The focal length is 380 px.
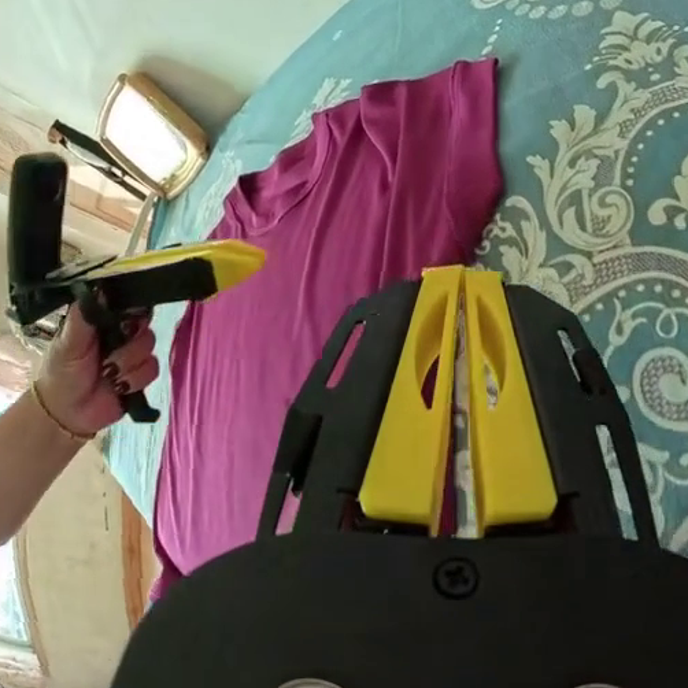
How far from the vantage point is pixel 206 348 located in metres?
0.626

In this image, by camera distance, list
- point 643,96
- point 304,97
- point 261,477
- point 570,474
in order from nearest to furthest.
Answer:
point 570,474 < point 643,96 < point 261,477 < point 304,97

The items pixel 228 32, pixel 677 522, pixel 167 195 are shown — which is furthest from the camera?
pixel 167 195

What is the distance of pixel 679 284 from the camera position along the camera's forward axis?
132mm

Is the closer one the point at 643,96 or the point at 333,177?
the point at 643,96

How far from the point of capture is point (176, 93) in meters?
1.047

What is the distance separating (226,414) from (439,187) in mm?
382

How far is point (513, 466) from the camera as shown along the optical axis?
2.55 inches

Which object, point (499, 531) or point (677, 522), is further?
point (677, 522)

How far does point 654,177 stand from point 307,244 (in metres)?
0.358

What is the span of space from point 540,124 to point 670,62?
0.104 meters

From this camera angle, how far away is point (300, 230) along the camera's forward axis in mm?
460

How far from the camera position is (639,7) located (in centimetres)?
15.5

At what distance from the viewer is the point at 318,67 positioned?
0.626 meters

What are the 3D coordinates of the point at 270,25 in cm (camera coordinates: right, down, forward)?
(-24.4, -77.1, 76.7)

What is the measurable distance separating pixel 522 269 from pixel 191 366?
23.34 inches

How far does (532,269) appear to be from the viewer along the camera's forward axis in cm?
20.3

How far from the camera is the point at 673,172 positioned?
13.7 cm

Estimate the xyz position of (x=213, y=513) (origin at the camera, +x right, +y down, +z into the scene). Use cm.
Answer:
(-17.6, 21.6, 47.5)

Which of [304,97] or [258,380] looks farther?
[304,97]

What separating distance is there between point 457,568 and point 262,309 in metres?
0.457

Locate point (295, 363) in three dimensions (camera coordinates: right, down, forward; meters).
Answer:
(-0.049, 0.020, 0.388)

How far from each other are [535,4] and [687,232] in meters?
0.299
